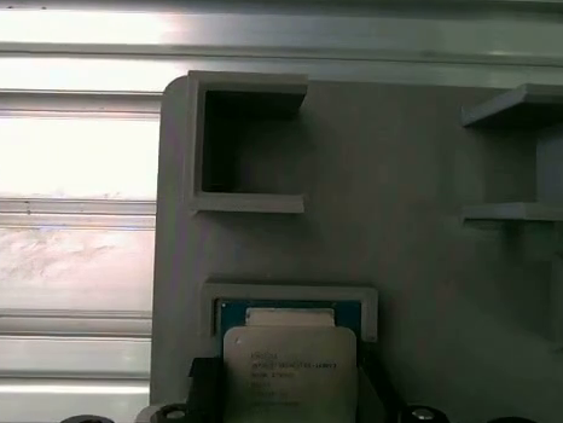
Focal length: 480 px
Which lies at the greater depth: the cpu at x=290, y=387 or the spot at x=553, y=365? the spot at x=553, y=365
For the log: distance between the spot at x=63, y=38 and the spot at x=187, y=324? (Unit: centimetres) around 11.4 centimeters
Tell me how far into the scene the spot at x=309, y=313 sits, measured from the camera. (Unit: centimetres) around 15.7 centimeters
